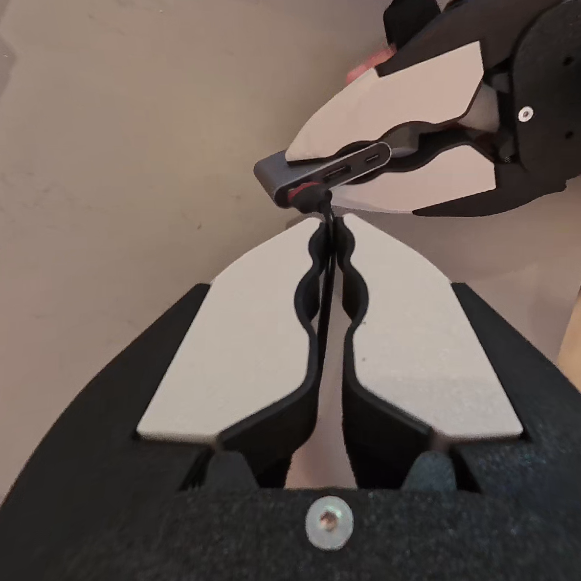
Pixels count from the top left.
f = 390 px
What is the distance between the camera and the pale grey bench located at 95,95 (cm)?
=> 27.3
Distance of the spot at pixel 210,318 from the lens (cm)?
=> 8.8
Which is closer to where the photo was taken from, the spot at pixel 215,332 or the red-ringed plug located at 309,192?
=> spot at pixel 215,332
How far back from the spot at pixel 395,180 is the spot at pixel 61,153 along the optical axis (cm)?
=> 10.2
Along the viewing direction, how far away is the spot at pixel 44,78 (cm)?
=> 27.4
